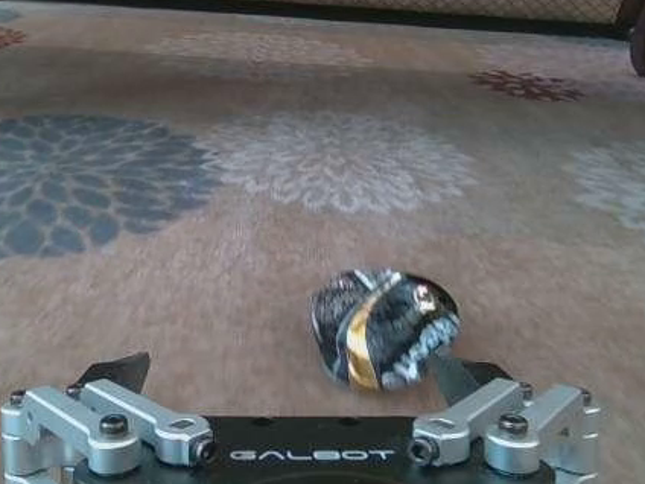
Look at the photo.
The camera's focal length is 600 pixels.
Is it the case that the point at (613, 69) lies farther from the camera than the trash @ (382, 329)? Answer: yes
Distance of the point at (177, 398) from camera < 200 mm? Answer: no
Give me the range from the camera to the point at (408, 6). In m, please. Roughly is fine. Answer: about 1.61 m
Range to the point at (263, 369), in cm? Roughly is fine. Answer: about 38 cm
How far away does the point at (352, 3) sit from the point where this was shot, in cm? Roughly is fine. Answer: about 160 cm
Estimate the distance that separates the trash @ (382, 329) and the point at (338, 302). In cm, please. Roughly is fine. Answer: about 4 cm
